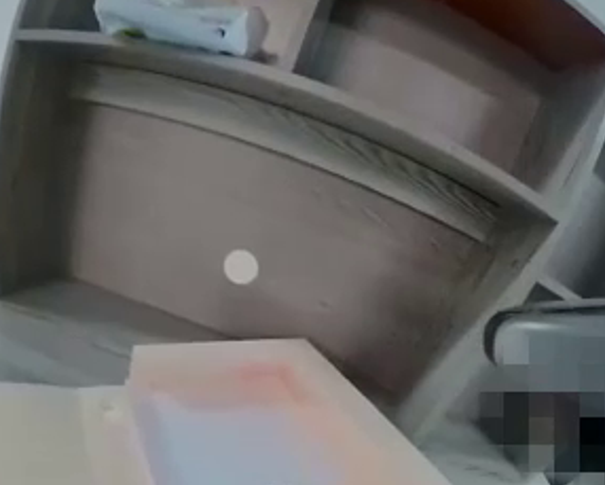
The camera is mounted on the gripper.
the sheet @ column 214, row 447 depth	25.8 centimetres
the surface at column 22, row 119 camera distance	31.8 centimetres
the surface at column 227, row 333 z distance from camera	47.4 centimetres
